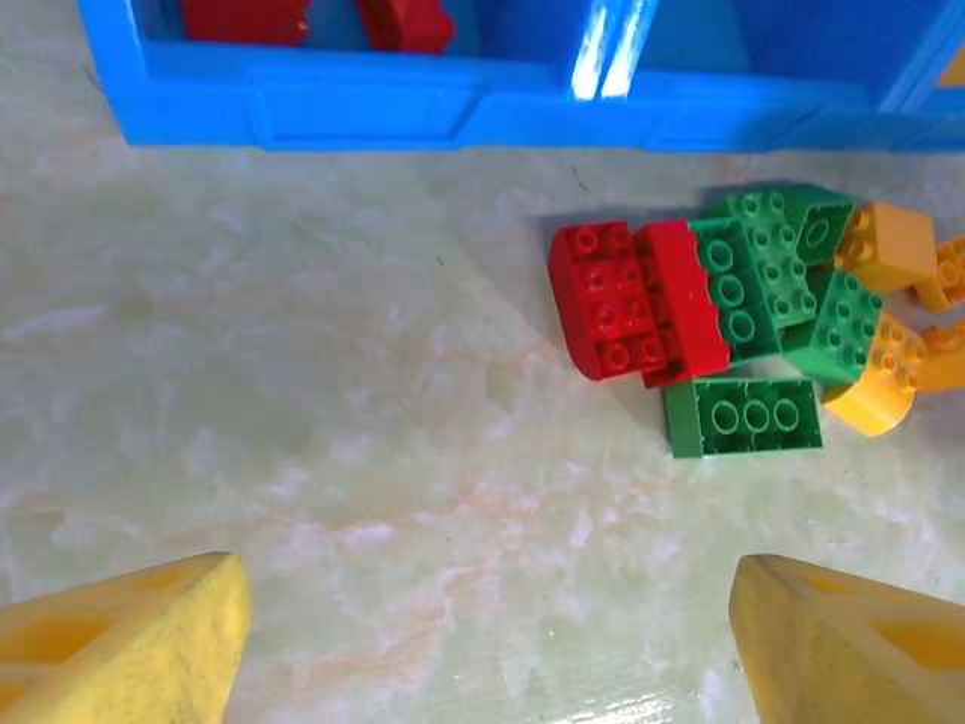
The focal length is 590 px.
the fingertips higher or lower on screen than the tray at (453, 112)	lower
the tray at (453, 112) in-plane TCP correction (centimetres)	1 left, 5 up
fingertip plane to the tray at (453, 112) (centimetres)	15
